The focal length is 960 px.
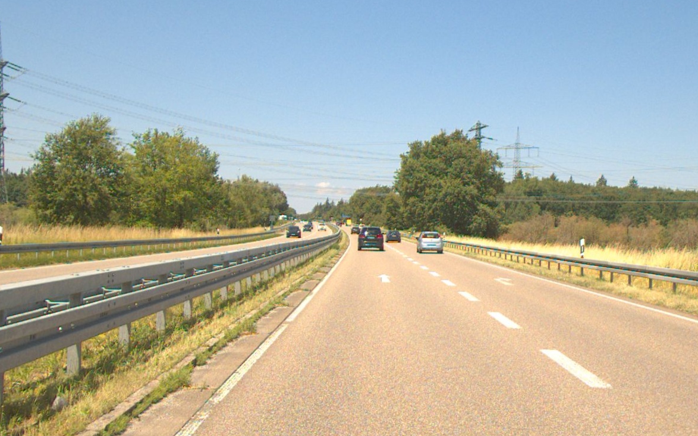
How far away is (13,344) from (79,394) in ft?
4.72

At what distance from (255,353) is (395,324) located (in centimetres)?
442

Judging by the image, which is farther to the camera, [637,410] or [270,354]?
[270,354]

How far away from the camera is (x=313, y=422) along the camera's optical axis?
25.2 feet

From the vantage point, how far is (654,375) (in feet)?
33.9

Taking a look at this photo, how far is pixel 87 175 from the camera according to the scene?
75728mm

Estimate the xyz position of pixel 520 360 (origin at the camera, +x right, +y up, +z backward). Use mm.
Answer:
(2083, -1641, -11532)

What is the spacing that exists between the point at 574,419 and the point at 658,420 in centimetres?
72

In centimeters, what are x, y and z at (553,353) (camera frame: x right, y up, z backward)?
(265, -167, -1231)

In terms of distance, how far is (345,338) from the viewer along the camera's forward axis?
13.8 metres

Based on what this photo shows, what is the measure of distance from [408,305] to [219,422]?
40.3 ft

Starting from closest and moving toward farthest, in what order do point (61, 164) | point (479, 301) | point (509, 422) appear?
1. point (509, 422)
2. point (479, 301)
3. point (61, 164)

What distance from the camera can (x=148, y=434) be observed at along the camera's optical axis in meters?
7.30

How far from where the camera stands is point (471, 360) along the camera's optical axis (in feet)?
37.8

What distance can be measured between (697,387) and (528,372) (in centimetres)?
184

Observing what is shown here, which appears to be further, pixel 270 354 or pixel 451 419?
pixel 270 354

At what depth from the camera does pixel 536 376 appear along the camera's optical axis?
33.7ft

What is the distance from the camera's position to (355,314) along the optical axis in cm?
1773

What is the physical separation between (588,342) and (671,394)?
440 cm

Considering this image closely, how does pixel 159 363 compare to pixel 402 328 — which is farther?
pixel 402 328

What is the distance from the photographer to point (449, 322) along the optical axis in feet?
53.0

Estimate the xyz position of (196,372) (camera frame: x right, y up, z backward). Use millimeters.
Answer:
(-1610, -1561, -10275)

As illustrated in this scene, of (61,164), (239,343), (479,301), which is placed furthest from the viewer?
(61,164)
